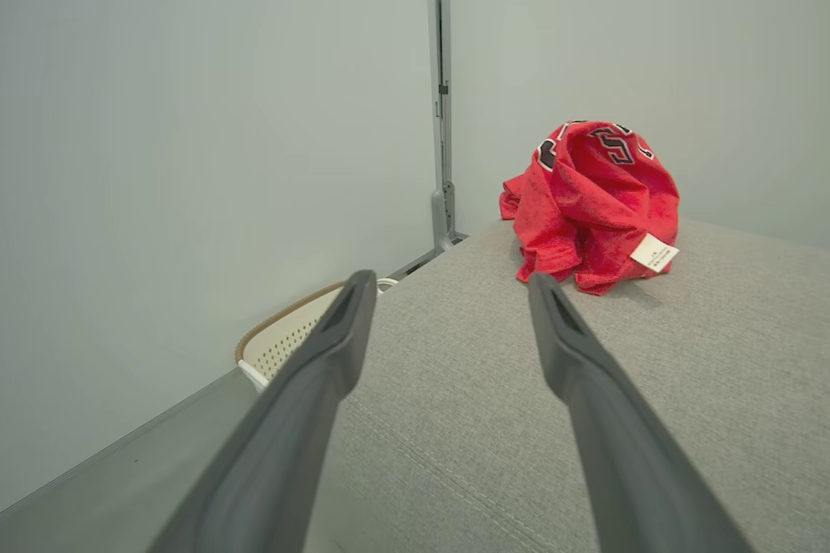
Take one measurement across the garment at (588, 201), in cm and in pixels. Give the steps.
Real size: about 16.7 cm
Endpoints: (584, 292), (593, 121)
Size in pixels = sqrt((593 - 584)^2 + (292 - 121)^2) = 171 px
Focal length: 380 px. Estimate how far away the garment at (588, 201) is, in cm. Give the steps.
Distance from the camera = focal length * real size / size in pixels = 380 * 16.7 / 171 = 37.1 cm
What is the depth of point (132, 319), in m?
0.518
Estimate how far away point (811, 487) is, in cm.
19.6
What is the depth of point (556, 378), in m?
0.083
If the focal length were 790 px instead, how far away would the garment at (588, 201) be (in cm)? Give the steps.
Distance from the camera = focal length * real size / size in pixels = 790 * 16.7 / 171 = 77.2 cm
